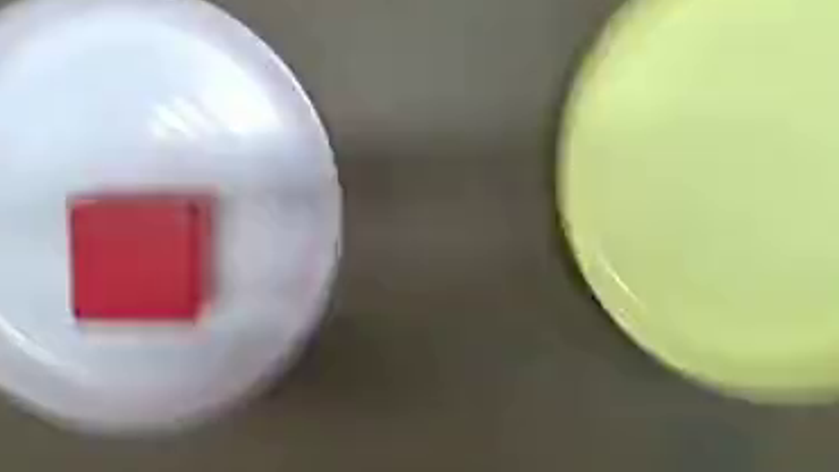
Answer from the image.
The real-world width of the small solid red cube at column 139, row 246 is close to 2.1 inches.
